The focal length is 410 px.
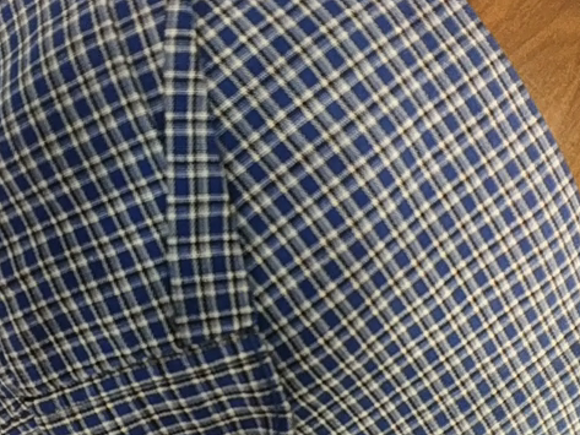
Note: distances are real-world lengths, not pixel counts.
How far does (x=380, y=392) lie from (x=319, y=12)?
9.3 centimetres

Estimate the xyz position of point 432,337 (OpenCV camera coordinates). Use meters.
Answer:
(0.036, 0.029, 0.096)

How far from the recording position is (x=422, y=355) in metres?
0.097

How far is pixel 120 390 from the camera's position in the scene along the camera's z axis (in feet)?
0.293

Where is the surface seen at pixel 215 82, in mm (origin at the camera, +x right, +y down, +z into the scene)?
(-16, -29, 85)

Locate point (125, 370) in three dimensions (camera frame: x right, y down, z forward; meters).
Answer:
(-0.040, 0.037, 0.089)

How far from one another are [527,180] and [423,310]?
0.135 ft

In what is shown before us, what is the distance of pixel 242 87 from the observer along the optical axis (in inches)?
3.34

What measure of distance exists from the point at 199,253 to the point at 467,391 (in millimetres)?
79

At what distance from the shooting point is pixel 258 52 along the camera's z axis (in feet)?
0.275

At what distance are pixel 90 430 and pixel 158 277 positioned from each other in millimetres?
48

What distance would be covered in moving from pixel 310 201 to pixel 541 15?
7.9 centimetres

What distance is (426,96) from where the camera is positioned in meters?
0.087

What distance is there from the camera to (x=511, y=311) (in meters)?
0.095

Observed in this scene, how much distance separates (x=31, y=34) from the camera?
8.1 centimetres

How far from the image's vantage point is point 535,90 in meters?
0.089

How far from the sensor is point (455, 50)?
0.085m

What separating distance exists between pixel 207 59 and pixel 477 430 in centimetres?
11.8
